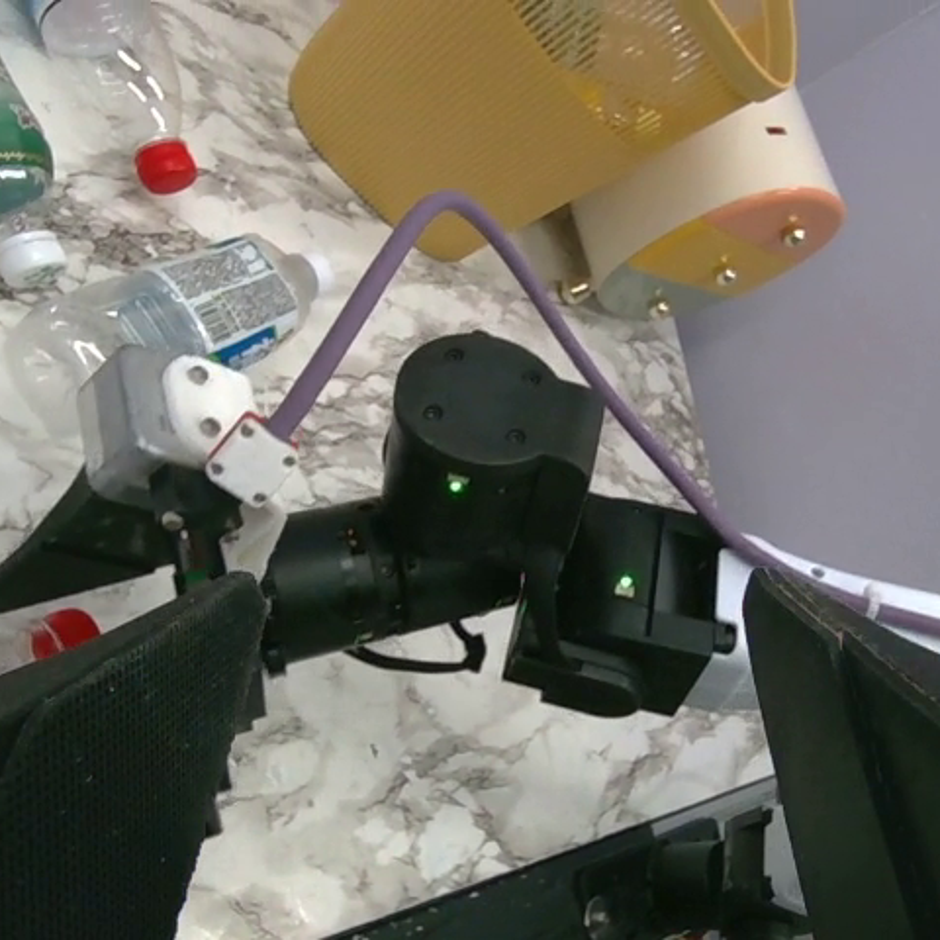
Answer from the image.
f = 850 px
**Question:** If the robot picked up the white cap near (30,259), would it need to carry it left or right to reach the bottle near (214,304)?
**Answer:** right

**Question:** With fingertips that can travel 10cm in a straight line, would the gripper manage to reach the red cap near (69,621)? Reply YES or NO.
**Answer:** NO

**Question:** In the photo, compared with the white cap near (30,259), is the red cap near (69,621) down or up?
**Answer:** down

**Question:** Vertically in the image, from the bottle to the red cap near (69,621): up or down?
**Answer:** down

